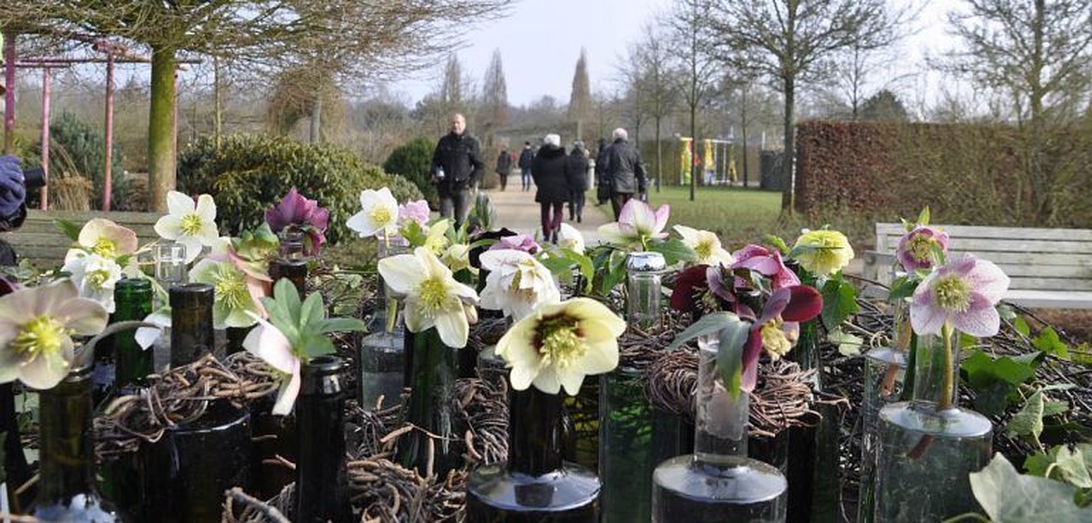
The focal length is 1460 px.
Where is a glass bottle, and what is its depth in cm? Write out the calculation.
Position in the image: (431, 408)
Endpoints: (431, 329), (432, 472)
Size in pixels = sqrt((432 - 431)^2 + (472 - 329)^2) = 143 px
Real size ≈ 11.9 cm
Distance = focal length * real size / size in pixels = 1460 * 11.9 / 143 = 121.5 cm
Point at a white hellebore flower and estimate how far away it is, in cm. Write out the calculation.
Position in the image: (562, 346)
Endpoints: (508, 363), (624, 324)
Size in pixels = sqrt((624 - 508)^2 + (363 - 324)^2) = 122 px
Real size ≈ 8.4 cm
Distance = focal length * real size / size in pixels = 1460 * 8.4 / 122 = 100.5 cm
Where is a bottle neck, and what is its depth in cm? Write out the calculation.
Position in the image: (66, 441)
Endpoints: (63, 500), (73, 371)
Size in pixels = sqrt((73 - 63)^2 + (500 - 371)^2) = 129 px
Real size ≈ 8.4 cm
Distance = focal length * real size / size in pixels = 1460 * 8.4 / 129 = 95.1 cm
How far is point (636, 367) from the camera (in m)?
1.273
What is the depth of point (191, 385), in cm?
112.3
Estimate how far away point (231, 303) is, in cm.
127.1
